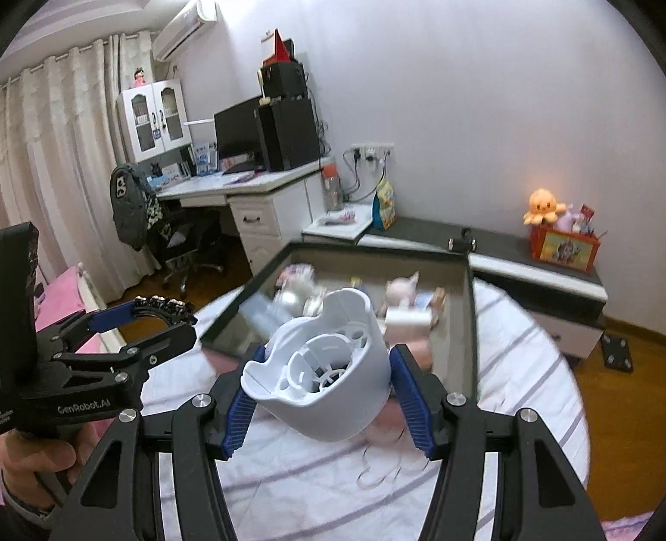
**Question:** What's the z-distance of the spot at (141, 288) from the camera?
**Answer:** 77.7 inches

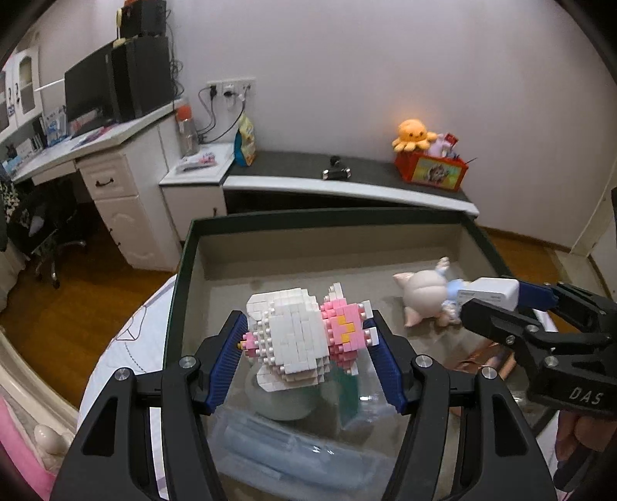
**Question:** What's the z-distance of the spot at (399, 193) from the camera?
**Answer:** 36.7 inches

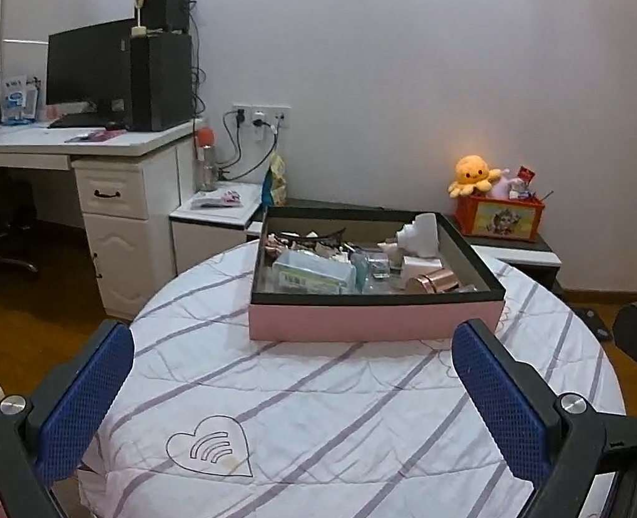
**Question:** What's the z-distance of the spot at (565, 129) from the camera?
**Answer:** 53.6 inches

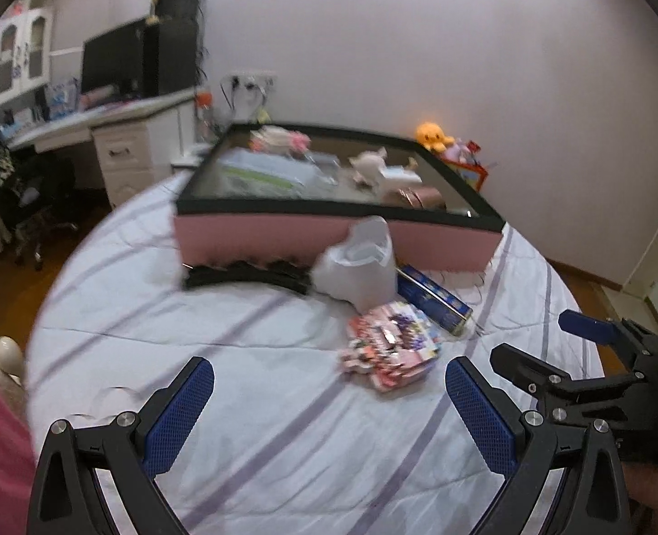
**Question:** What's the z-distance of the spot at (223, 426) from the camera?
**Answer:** 4.7 inches

